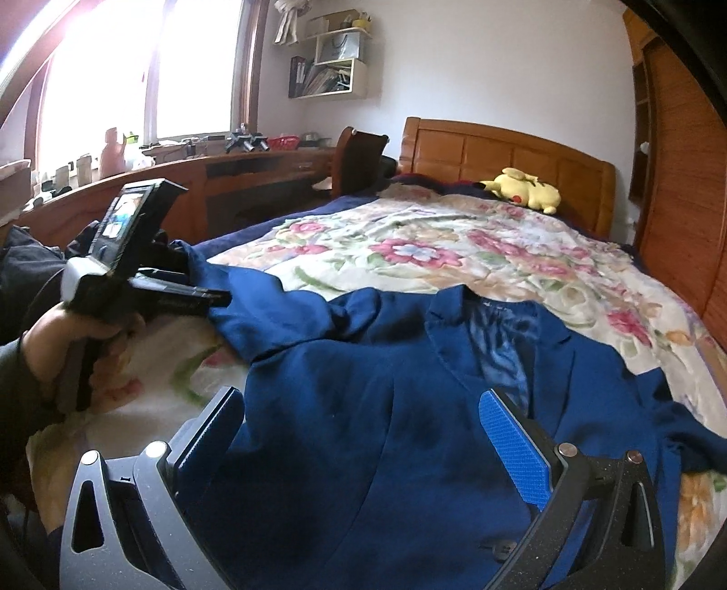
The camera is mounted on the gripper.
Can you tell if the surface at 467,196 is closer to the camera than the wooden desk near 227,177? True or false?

False.

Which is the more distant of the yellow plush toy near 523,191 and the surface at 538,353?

yellow plush toy near 523,191

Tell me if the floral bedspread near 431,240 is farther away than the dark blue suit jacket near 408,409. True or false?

True.

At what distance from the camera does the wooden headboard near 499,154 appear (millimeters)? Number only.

1327

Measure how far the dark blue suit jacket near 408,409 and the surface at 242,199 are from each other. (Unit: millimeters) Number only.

1359

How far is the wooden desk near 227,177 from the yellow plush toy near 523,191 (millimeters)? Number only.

1450

